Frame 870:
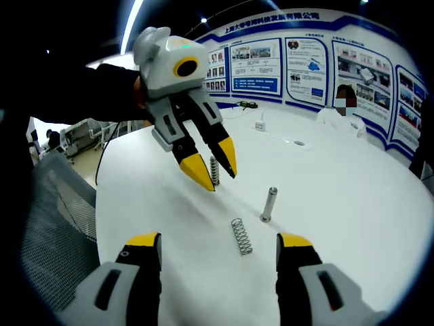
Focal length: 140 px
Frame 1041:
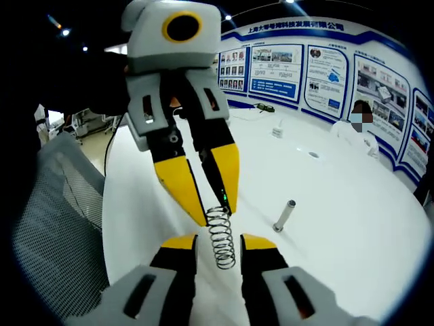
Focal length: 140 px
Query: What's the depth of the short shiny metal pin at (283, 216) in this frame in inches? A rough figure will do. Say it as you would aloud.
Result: Seven inches
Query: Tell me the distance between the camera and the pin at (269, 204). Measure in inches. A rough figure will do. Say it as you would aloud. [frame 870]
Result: Seven inches
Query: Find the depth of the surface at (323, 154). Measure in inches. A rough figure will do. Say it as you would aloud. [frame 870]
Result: Fourteen inches
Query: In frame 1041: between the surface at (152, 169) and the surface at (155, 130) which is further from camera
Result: The surface at (152, 169)
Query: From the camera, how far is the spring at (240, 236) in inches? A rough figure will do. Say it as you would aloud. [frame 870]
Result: Seven inches
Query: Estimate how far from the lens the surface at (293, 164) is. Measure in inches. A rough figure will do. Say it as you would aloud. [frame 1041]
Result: Fourteen inches
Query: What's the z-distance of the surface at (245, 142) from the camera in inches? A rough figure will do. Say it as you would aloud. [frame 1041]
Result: Eighteen inches
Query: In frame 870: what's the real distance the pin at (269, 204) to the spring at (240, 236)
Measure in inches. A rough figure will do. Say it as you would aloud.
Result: Two inches
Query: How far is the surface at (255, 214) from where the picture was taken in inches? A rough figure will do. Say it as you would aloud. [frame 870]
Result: Eight inches
